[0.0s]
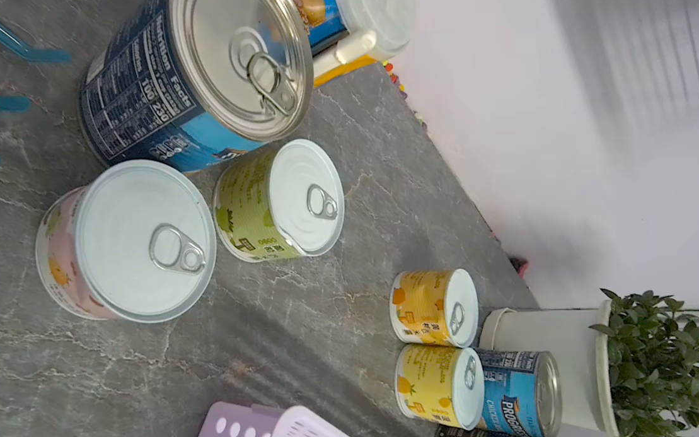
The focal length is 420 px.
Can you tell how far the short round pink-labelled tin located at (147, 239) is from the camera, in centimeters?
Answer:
About 19.2 centimetres.
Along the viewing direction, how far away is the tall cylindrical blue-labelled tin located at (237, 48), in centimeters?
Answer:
About 19.4 centimetres.
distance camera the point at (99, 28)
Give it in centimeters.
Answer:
About 24.6 centimetres.
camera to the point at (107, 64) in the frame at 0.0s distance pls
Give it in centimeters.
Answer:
About 19.6 centimetres.
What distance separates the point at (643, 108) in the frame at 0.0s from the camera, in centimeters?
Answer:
About 56.4 centimetres.
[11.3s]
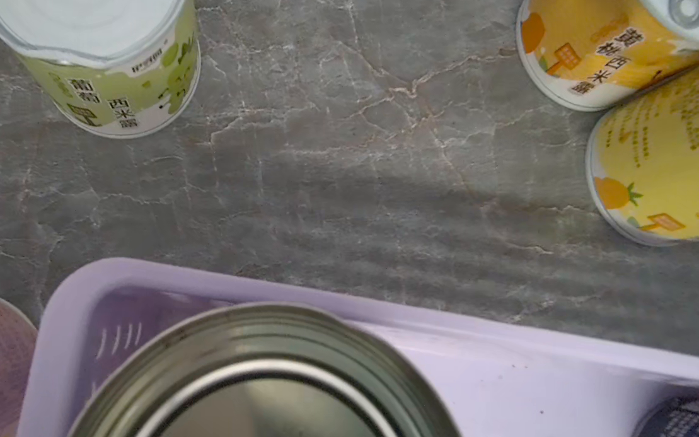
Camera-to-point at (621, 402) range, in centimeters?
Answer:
About 23.7 centimetres.
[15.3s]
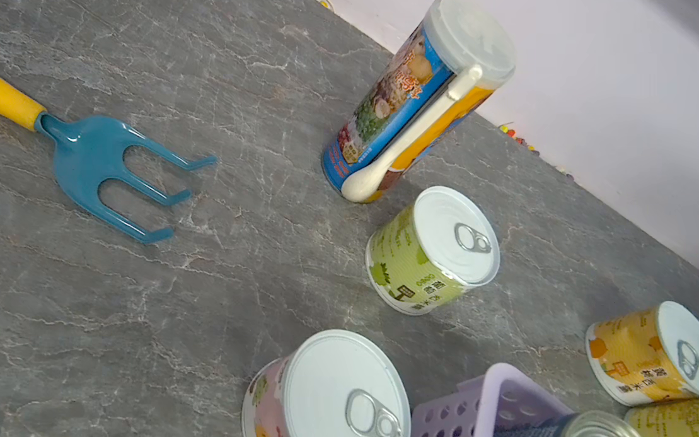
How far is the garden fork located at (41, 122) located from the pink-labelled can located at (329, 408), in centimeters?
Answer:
About 24.5 centimetres.
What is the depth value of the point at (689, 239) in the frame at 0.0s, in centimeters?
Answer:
About 71.8 centimetres.
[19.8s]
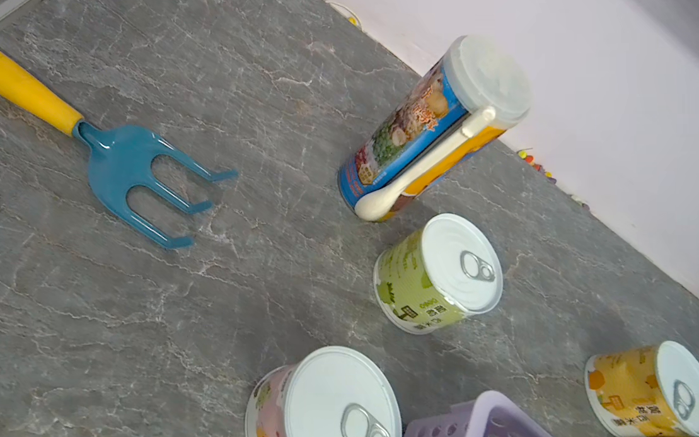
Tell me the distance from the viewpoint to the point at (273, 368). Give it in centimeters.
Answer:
About 29.0 centimetres.
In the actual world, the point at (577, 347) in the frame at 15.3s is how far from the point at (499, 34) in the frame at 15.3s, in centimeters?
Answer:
About 28.9 centimetres.
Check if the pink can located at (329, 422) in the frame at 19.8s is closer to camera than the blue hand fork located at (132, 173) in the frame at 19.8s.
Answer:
Yes.
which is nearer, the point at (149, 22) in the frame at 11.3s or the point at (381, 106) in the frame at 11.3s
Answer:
The point at (149, 22) in the frame at 11.3s.
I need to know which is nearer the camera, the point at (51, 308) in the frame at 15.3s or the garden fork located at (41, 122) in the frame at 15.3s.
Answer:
The point at (51, 308) in the frame at 15.3s.
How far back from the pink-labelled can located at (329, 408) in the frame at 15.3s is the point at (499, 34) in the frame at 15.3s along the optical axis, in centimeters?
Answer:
About 9.2 centimetres.
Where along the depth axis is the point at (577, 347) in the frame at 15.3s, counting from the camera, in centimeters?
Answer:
About 44.9 centimetres.
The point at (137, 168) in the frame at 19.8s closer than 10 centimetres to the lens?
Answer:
No.
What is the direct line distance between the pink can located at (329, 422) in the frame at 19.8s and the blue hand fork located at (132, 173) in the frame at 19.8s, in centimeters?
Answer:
About 20.5 centimetres.
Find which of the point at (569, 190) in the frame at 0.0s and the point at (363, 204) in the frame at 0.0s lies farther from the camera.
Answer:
The point at (569, 190) in the frame at 0.0s.
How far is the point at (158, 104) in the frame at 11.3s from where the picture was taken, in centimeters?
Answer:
About 17.2 centimetres.
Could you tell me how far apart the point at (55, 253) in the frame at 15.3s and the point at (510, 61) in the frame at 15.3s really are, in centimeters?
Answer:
About 30.3 centimetres.
